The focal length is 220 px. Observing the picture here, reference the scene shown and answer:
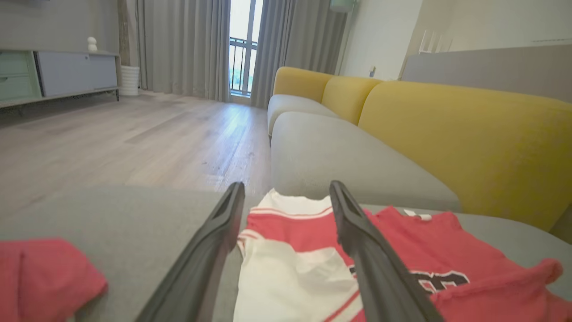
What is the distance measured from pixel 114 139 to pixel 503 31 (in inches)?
97.94

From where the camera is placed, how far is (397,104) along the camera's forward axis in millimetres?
1182

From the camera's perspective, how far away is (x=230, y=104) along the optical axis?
10.841 ft

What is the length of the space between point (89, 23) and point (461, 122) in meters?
3.365

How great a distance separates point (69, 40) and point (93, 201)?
9.122 ft

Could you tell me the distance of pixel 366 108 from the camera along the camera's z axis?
1.521m

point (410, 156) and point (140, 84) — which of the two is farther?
point (140, 84)

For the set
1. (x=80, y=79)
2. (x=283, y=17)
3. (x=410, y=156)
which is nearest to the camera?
(x=410, y=156)

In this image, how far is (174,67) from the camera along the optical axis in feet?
10.596

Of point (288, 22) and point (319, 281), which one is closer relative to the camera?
point (319, 281)

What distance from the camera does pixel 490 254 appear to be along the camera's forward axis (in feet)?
1.081

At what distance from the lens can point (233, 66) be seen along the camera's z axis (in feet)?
11.278

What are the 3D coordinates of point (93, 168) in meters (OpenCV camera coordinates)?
(-0.971, -0.012, 1.067)

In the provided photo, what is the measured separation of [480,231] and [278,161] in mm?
619

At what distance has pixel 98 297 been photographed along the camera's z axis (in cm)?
19.1

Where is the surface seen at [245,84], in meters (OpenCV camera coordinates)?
(-0.666, -1.411, 3.548)

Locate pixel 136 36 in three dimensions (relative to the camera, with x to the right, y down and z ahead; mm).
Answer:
(-2107, -1890, 2974)

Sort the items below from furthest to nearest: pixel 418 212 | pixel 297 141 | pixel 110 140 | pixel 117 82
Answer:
1. pixel 117 82
2. pixel 110 140
3. pixel 297 141
4. pixel 418 212

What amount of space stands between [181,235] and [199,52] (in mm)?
3619

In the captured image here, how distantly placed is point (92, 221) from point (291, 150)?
612 millimetres

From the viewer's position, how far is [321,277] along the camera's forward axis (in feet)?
0.796

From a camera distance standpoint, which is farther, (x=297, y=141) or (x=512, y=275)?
(x=297, y=141)

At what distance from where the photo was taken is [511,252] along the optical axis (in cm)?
36.3
